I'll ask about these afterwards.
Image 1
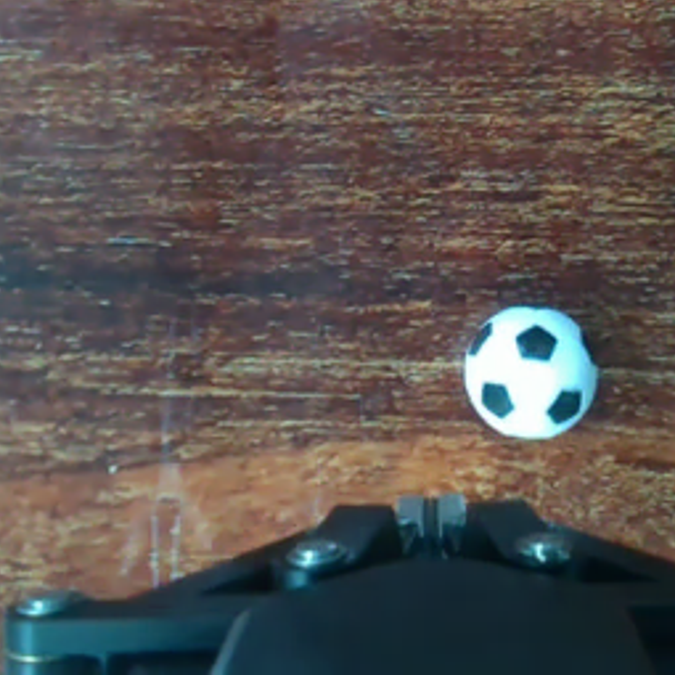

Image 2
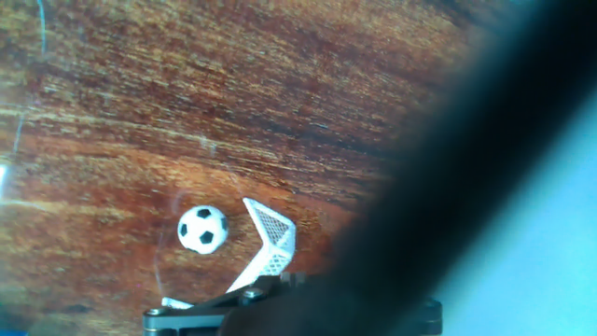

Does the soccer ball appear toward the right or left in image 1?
right
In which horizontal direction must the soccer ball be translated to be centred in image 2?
right
